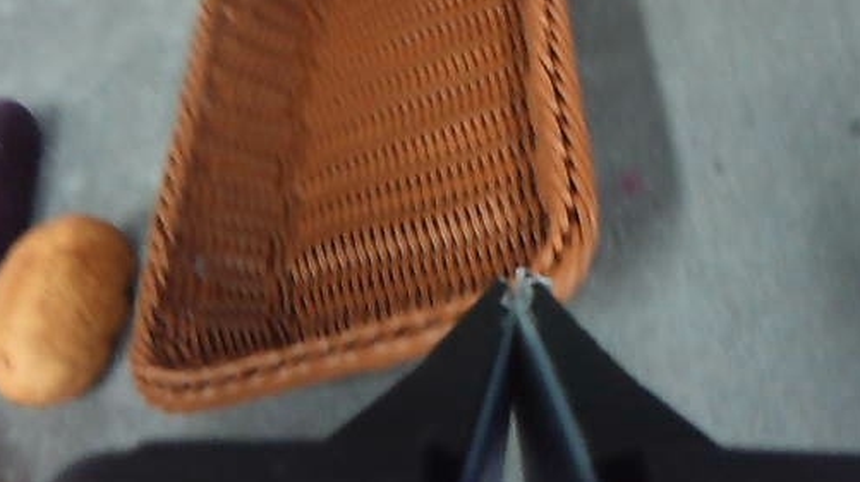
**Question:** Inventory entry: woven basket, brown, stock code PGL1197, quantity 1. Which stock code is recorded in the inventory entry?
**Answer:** The recorded stock code is PGL1197.

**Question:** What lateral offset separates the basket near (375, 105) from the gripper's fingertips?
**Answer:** Left: 7.6 centimeters.

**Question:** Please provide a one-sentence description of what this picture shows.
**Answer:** A dark gripper is positioned at the rim of an empty brown woven basket on a grey surface, with a potato and a partly visible dark purple object to the left.

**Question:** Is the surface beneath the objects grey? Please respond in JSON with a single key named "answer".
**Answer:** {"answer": "yes"}

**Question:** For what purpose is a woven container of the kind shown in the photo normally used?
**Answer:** It is normally used for holding, storing or carrying items.

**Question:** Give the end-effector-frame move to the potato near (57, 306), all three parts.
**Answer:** Left: 21.3 centimeters / down: 12.4 centimeters / forward: 19.0 centimeters.

